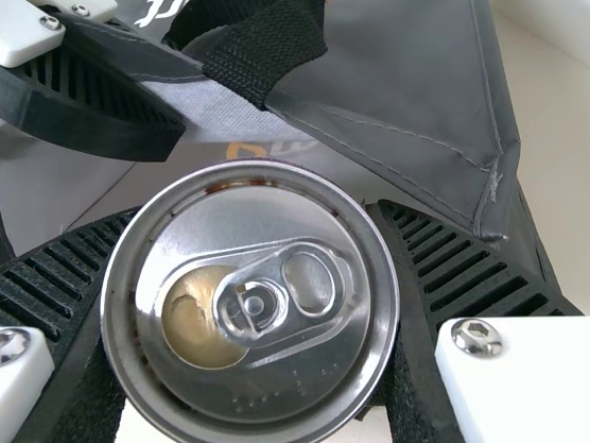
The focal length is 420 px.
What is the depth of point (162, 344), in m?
0.08
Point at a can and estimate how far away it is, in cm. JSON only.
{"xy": [249, 307], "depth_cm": 7.9}
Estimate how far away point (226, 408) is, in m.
0.07
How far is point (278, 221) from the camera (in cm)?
8.3
